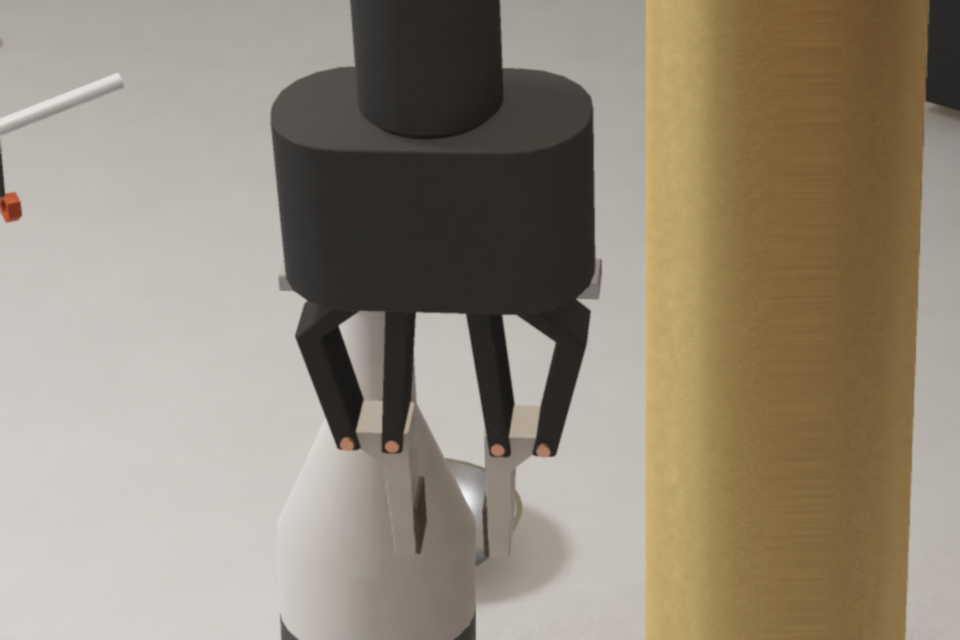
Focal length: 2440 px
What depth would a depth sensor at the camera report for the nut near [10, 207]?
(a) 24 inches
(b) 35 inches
(b)
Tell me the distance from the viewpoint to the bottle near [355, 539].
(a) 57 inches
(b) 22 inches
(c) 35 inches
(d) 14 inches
(c)
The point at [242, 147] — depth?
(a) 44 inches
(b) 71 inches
(b)
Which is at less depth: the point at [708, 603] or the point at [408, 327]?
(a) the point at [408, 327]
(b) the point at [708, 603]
(b)
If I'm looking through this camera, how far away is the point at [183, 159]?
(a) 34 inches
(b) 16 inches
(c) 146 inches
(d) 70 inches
(d)
